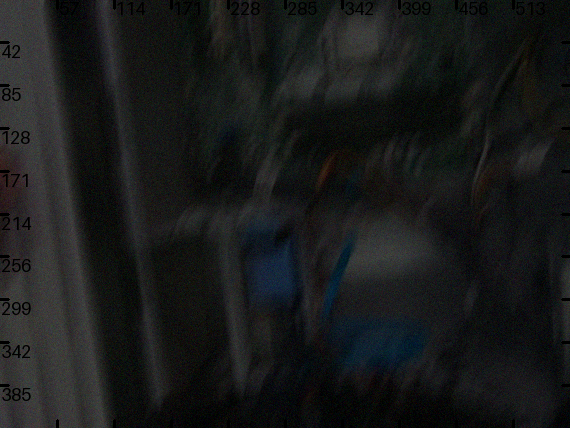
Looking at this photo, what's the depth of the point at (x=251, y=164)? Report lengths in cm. Roughly 31 cm.
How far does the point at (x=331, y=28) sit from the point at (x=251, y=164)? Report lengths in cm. My estimate is 13 cm.
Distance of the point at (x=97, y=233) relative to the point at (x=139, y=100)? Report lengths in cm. They're about 10 cm apart.
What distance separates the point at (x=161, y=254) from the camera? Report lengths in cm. I'd estimate 24 cm.
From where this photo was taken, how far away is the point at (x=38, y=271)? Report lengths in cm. Roughly 36 cm from the viewpoint.
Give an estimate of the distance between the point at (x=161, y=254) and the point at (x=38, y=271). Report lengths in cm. Roughly 22 cm.
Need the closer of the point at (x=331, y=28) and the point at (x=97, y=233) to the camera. The point at (x=97, y=233) is closest.
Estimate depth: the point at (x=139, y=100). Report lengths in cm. It's 23 cm away.
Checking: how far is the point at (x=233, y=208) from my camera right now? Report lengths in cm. That's 33 cm.
